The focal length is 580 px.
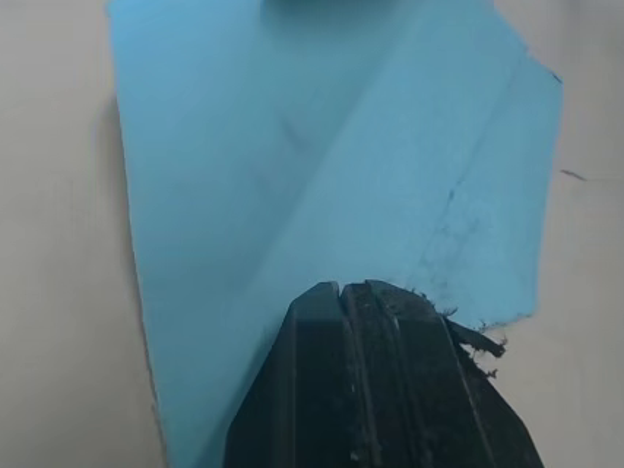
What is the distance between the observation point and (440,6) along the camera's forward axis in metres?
0.134

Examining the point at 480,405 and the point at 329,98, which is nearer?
the point at 480,405

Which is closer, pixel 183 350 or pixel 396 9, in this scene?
pixel 183 350

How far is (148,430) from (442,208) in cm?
6.9

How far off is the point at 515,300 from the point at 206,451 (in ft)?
0.222

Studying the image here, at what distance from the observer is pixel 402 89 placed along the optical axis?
0.123 meters

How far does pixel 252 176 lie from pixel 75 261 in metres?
0.035

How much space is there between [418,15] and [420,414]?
0.319 feet

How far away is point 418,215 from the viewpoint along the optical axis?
114 mm

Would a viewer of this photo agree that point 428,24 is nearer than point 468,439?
No

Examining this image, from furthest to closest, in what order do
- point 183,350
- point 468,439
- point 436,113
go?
point 436,113 → point 183,350 → point 468,439

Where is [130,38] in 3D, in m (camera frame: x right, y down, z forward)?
(-0.032, -0.034, 0.100)

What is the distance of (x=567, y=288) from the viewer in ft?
0.419

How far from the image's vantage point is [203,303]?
0.297 feet

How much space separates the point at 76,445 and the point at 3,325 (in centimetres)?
2.5

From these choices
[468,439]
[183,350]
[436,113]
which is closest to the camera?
[468,439]

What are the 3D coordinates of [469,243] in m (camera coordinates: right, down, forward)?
(0.031, 0.002, 0.115)

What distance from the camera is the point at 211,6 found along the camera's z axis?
0.105 m

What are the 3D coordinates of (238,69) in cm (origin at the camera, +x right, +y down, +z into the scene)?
(-1.3, -3.0, 10.5)

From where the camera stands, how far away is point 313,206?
0.352 ft

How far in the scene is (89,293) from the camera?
100mm

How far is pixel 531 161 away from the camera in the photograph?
132 millimetres

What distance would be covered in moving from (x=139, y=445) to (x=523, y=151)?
0.101 m
